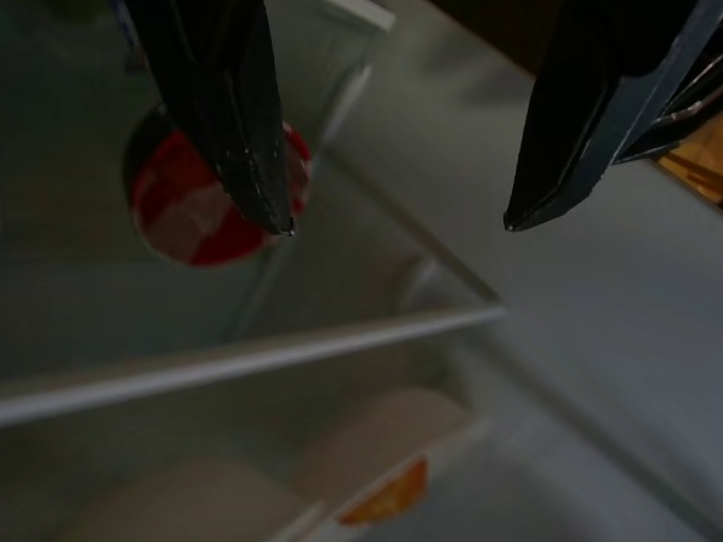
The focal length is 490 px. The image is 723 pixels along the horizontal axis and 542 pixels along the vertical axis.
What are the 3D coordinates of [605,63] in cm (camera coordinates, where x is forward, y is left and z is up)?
(6.7, -3.3, 2.8)

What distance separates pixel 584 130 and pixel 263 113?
0.05 m

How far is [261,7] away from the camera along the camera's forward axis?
7.4cm

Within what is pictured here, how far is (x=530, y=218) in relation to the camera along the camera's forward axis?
0.10m

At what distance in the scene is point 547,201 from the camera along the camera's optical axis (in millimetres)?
90

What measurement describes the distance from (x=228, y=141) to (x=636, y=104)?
2.35 inches

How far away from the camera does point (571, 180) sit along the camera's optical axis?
0.08 metres

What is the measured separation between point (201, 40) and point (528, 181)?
0.06 meters

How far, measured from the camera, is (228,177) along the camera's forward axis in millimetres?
86

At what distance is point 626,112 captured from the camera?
0.229 ft

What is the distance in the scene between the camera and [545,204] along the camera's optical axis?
91 millimetres

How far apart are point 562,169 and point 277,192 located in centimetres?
5.2

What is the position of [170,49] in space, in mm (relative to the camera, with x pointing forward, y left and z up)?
(66, 26, 30)

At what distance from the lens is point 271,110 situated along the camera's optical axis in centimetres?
8.6
